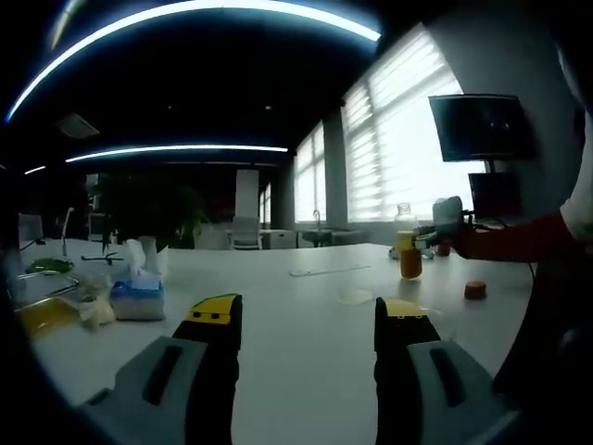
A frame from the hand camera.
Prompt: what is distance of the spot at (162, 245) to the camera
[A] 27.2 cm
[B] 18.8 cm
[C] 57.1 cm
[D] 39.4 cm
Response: [D]

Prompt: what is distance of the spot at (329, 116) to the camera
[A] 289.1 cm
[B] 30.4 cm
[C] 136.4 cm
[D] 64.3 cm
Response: [A]

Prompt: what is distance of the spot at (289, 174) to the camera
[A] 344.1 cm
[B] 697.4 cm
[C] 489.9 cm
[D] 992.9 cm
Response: [C]

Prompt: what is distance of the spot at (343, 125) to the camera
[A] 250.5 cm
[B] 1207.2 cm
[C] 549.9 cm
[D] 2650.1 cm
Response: [A]

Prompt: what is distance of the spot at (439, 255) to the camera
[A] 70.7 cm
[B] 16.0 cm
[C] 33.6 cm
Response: [A]

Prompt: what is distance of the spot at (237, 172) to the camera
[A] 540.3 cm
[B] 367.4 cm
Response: [A]

